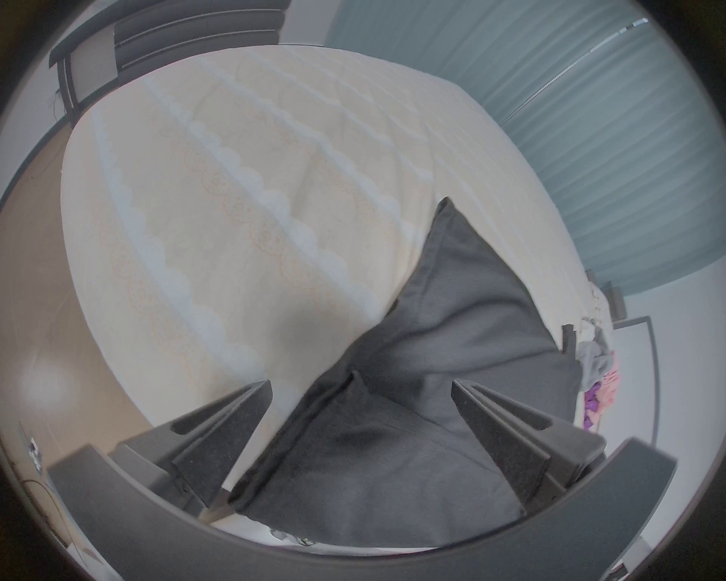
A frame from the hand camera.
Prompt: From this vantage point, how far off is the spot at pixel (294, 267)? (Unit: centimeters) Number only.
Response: 11.4

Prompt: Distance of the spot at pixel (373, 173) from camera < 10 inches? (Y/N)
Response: Y

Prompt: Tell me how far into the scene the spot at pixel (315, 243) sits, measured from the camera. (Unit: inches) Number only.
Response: 4.8

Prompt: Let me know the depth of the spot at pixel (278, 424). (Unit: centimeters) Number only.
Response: 9.0

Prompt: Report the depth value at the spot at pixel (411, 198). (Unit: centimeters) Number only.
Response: 17.3

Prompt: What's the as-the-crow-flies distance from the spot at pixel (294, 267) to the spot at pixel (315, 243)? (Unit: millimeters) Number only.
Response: 22

